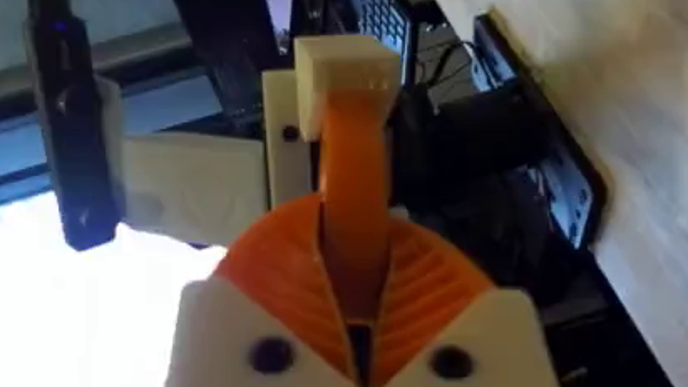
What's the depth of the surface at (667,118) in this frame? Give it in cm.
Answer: Roughly 29 cm.
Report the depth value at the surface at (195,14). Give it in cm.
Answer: Roughly 193 cm.
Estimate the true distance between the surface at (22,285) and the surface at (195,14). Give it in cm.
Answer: Roughly 149 cm.
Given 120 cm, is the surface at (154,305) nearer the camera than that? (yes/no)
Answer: No.
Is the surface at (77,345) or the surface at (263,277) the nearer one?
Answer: The surface at (263,277).
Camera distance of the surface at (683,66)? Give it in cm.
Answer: Roughly 27 cm.
